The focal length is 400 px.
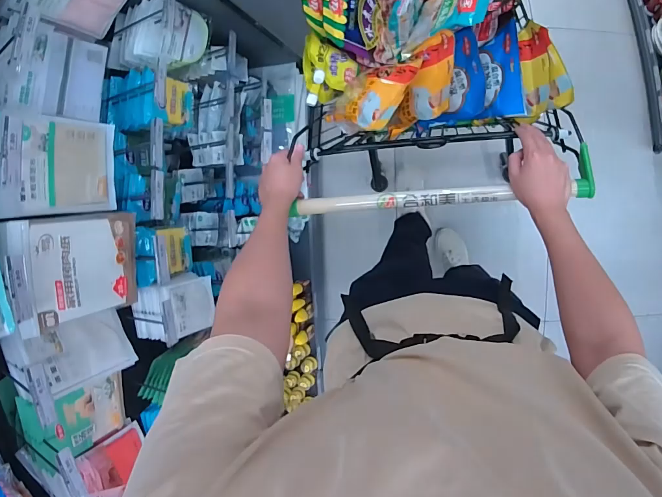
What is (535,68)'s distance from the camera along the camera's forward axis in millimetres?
579

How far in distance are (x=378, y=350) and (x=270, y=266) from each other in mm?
178

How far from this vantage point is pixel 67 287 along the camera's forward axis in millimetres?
613

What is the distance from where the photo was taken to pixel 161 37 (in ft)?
2.692

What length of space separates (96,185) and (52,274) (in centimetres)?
20.7

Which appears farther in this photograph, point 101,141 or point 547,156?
point 101,141

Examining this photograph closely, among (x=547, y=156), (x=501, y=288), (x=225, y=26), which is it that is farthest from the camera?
(x=225, y=26)

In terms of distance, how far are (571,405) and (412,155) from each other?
1.292 m

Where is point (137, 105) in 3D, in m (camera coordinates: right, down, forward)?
(-0.472, -0.333, 0.835)

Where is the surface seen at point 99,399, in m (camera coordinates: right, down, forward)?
(-0.514, 0.330, 0.724)

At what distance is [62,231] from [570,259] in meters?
0.800

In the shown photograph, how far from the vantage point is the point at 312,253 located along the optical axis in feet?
4.993

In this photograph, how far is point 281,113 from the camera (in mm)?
1451

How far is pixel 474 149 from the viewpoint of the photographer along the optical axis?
4.692ft

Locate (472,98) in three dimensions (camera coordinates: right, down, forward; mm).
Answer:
(243, -261, 630)

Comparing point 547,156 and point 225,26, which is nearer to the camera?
point 547,156

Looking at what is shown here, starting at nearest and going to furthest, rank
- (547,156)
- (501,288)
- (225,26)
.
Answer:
(547,156) → (501,288) → (225,26)

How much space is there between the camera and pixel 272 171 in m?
0.651

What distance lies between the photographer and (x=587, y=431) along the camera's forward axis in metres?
0.234

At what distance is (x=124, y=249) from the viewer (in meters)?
0.748

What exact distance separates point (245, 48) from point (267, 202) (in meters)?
0.836

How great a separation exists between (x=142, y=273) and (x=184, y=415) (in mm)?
716
